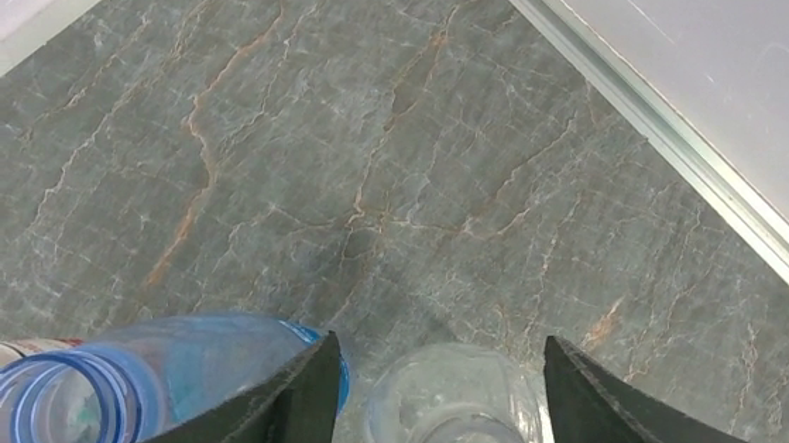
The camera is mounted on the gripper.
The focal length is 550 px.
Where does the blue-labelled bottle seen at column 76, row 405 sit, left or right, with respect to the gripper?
left
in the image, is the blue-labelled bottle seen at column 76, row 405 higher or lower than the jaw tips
lower
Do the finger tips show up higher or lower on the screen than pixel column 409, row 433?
higher
